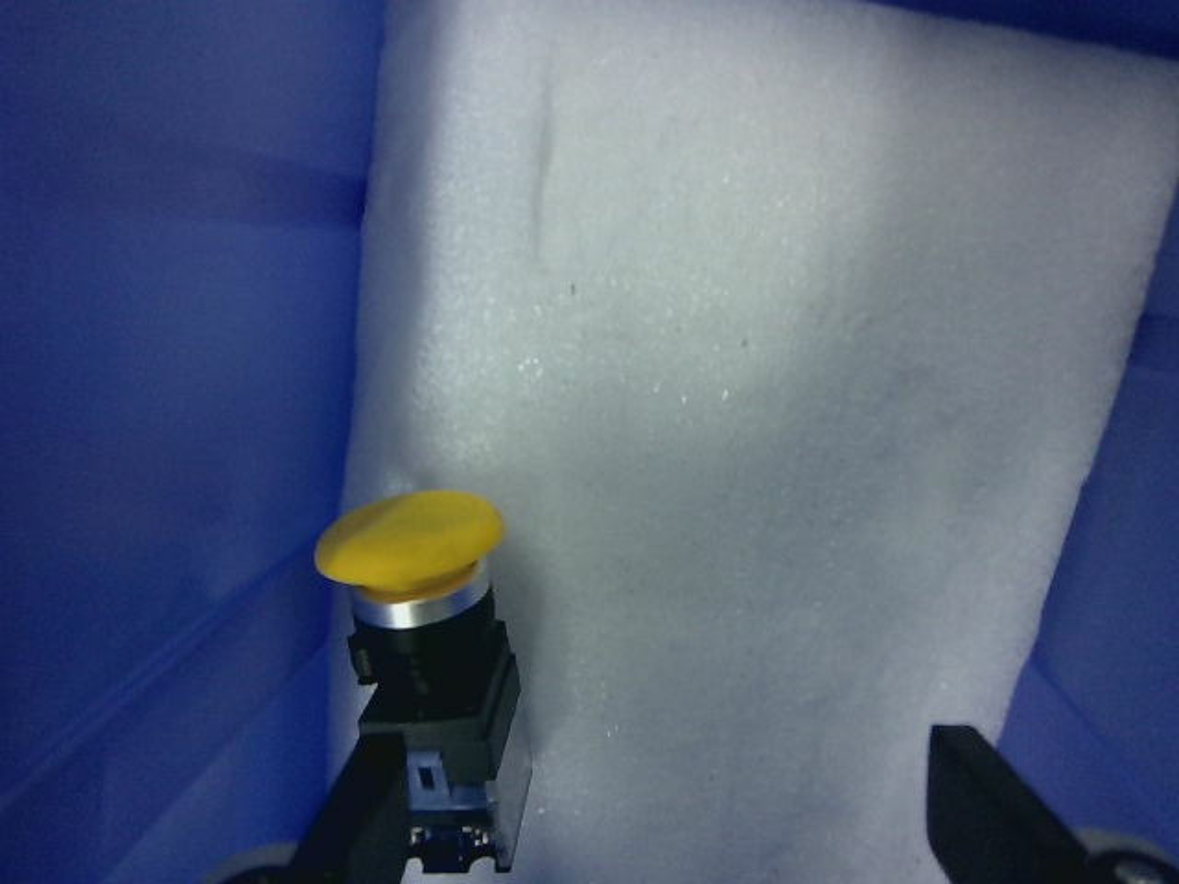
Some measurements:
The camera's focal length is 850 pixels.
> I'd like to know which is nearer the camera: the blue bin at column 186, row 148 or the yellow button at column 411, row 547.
blue bin
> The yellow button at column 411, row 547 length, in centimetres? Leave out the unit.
3.9
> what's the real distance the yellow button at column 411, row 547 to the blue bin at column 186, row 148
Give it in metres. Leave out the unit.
0.083
